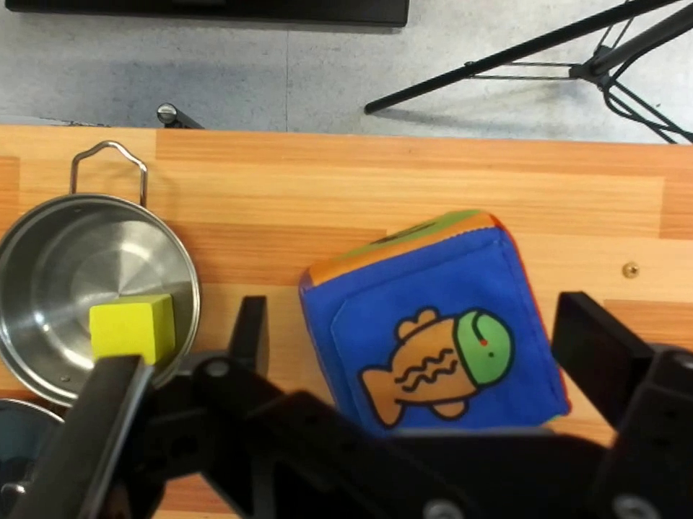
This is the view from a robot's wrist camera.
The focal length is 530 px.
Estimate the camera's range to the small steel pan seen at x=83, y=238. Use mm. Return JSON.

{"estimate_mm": 270}

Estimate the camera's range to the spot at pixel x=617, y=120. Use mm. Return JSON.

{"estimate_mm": 870}

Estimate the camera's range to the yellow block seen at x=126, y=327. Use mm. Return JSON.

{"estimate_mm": 242}

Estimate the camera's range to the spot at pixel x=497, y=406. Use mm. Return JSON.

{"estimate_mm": 197}

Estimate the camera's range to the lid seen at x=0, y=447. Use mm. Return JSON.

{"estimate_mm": 261}

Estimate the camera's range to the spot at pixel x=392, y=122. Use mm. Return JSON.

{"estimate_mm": 860}

